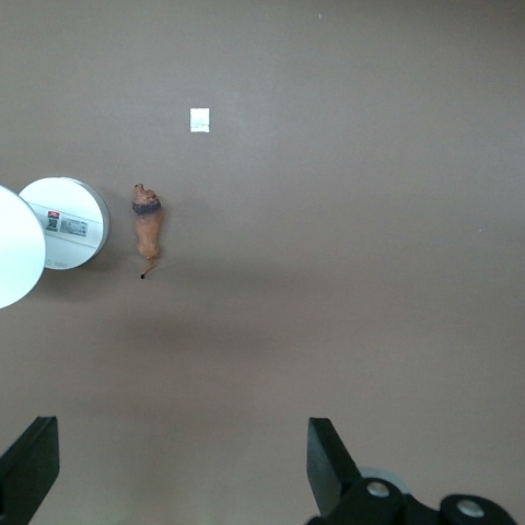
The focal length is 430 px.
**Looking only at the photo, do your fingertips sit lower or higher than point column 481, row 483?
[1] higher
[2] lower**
1

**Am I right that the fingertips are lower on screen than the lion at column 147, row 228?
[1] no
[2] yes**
2

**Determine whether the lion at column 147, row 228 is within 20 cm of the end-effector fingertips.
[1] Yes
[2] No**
2

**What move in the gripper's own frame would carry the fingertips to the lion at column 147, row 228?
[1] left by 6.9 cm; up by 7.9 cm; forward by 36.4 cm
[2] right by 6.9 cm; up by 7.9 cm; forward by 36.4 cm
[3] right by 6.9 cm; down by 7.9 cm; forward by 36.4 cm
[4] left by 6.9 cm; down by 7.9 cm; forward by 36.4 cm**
1

